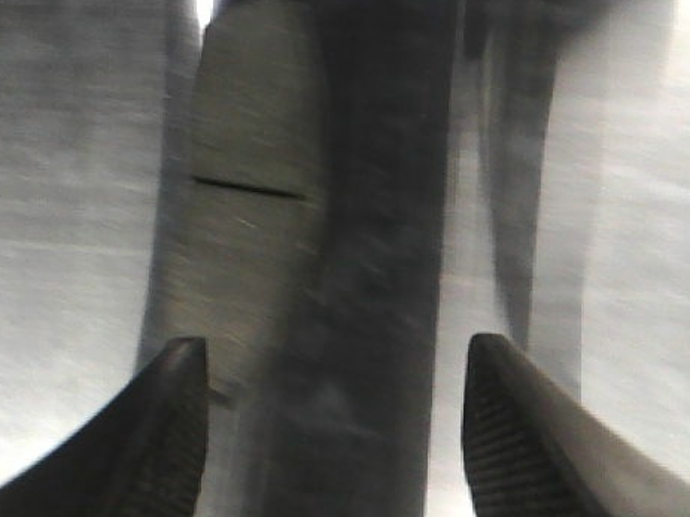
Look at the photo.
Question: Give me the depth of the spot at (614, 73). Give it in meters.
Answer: 0.185 m

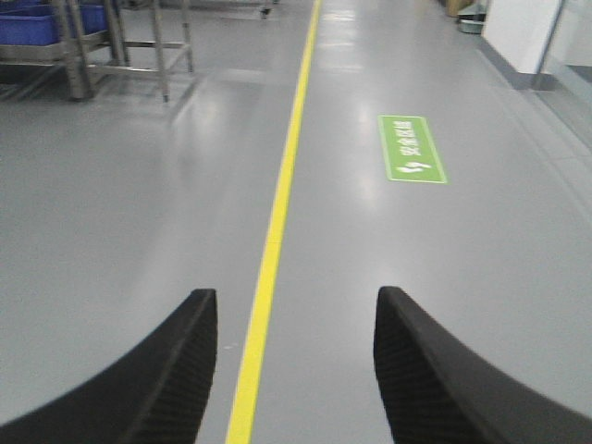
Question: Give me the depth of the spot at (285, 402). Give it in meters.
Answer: 1.079 m

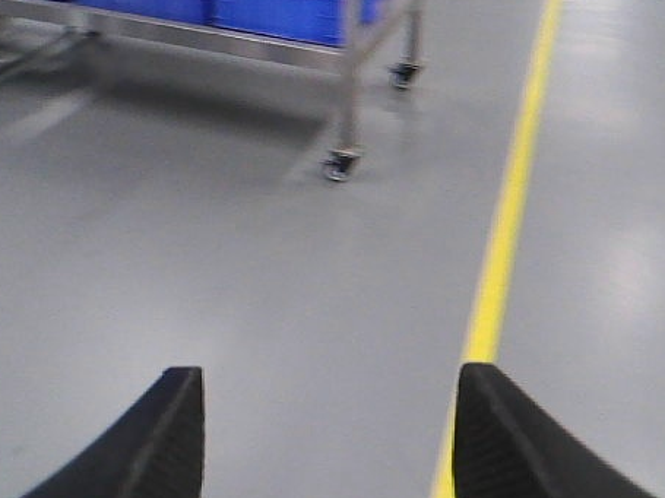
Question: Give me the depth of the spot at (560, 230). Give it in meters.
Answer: 2.010 m

